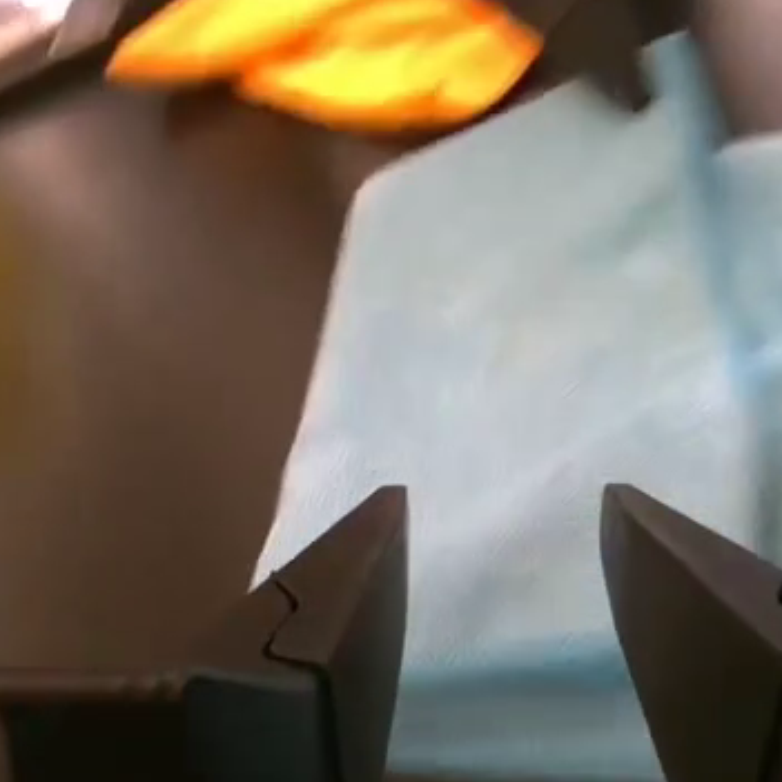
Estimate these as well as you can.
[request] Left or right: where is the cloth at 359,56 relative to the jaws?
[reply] Left
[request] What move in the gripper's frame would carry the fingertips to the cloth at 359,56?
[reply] Left by 5.3 centimeters, then up by 9.2 centimeters, then forward by 30.1 centimeters
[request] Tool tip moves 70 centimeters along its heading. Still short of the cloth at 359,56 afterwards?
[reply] No
